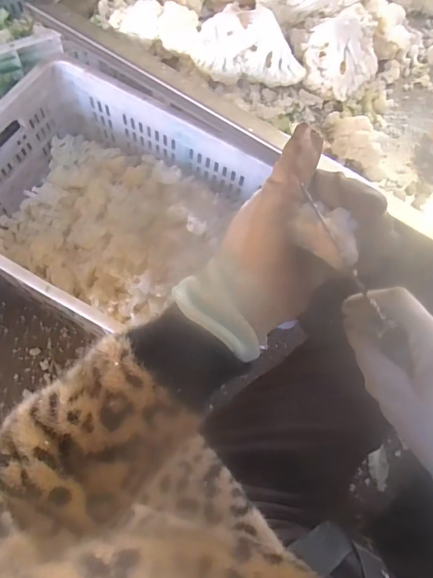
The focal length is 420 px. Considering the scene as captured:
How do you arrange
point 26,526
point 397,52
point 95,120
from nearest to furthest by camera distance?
1. point 26,526
2. point 397,52
3. point 95,120

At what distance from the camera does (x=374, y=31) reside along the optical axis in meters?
0.488

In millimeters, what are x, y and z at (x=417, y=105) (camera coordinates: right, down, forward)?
(264, -241, 545)

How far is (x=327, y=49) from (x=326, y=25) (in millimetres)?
25

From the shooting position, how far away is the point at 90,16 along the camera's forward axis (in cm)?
52.7

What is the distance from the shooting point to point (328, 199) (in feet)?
0.823

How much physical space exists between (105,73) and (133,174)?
174mm

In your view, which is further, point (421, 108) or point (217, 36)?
point (421, 108)

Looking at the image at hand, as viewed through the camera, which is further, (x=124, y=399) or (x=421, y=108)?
(x=421, y=108)

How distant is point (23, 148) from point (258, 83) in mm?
433

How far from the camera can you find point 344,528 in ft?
1.216

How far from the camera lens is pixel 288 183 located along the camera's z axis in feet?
0.802

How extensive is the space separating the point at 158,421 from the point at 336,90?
439 millimetres

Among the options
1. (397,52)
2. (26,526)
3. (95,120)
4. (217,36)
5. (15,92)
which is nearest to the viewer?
(26,526)

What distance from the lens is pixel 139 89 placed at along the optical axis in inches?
25.31

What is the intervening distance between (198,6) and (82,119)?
36.3cm

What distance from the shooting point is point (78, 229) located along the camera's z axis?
71.3 cm

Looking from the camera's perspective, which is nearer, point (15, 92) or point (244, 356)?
point (244, 356)

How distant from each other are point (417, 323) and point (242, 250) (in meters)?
0.110

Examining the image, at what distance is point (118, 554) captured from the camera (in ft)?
0.556

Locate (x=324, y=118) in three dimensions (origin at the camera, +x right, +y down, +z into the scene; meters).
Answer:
(0.132, -0.209, 0.509)

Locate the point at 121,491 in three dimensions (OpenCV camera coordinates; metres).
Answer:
(-0.059, 0.126, 0.261)

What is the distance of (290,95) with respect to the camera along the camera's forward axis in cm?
51.6
